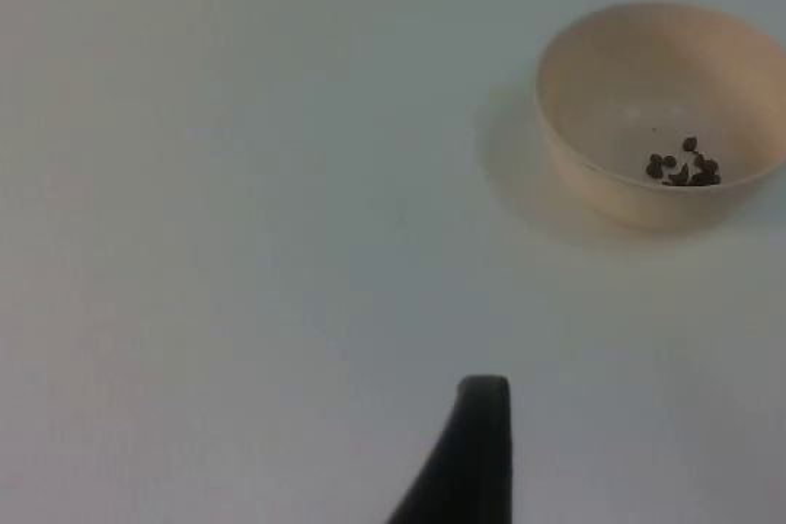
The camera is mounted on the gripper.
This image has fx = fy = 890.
Q: How far is the bowl at (673,112) from me, looking through this camera (mm)?
A: 539 millimeters
Q: How wide does the bowl at (673,112) measure (mm)?
A: 140 millimeters
